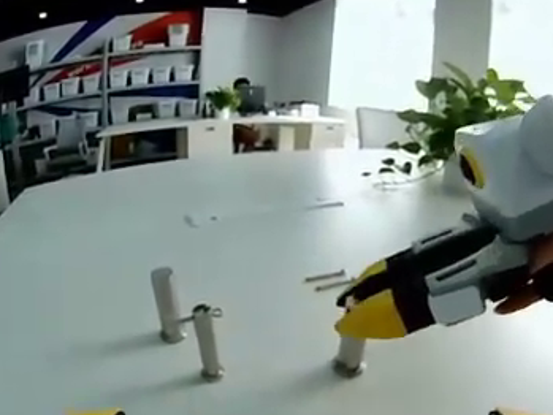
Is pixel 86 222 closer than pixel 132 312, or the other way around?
pixel 132 312

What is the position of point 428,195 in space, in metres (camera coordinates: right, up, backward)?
(0.363, 0.039, -0.753)

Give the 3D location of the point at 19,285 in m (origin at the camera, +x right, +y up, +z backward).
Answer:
(-0.341, -0.083, -0.339)

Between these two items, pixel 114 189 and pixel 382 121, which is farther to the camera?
pixel 382 121

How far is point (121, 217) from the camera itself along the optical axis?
564mm

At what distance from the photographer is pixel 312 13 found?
4.673m

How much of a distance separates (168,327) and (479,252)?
244mm

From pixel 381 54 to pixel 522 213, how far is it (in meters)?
4.023

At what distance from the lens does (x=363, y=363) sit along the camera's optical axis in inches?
9.37

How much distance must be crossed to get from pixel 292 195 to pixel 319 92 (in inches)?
174.64

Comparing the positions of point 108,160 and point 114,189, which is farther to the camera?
point 108,160

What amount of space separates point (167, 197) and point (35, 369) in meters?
0.488

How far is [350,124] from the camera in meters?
4.188

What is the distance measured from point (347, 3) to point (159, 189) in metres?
4.404

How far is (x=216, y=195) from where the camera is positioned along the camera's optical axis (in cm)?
67.9

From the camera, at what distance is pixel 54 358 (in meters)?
0.231

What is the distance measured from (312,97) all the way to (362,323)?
5.045m

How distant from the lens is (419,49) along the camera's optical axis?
303.8 cm

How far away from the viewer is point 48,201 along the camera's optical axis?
2.273 ft

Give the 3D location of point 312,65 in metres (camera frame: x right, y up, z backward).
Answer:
(0.518, 2.199, -4.826)

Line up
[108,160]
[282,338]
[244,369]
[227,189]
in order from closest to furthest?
1. [244,369]
2. [282,338]
3. [227,189]
4. [108,160]

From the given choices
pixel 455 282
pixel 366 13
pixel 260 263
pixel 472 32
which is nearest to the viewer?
pixel 455 282

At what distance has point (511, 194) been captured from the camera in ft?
0.484
